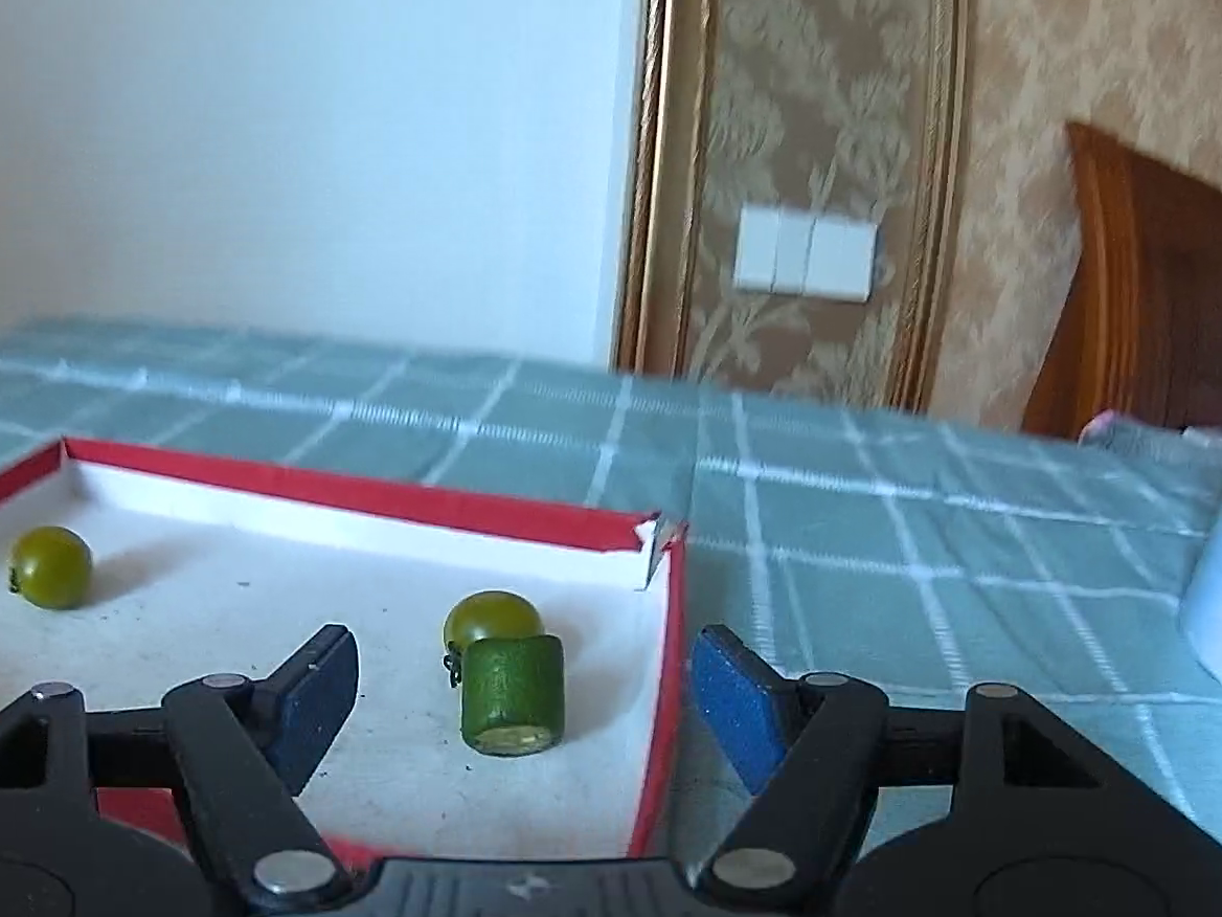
Would it be a mistake to describe the green tomato seen at [48, 561] as being to the left of the green cut fruit seen at [513, 679] in this photo? no
Spin the picture a full turn in its own plane. Which side of the green tomato seen at [48, 561] is the green cut fruit seen at [513, 679] on then, right or left? right
